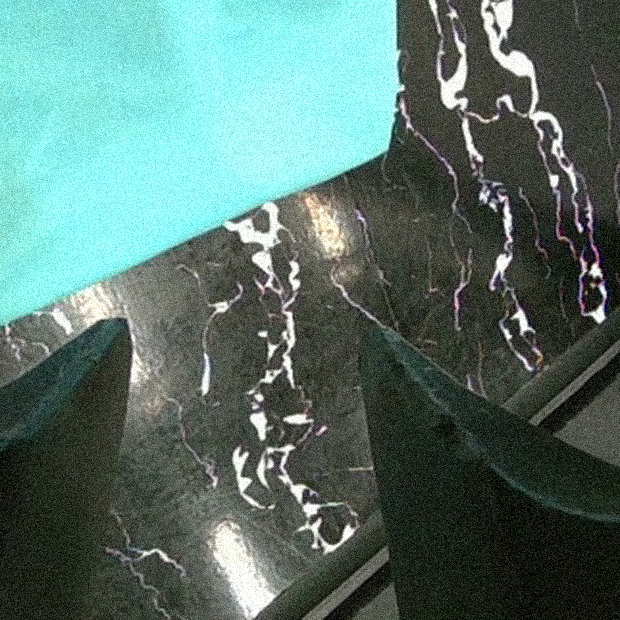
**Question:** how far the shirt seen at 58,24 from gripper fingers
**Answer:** 14.8cm.

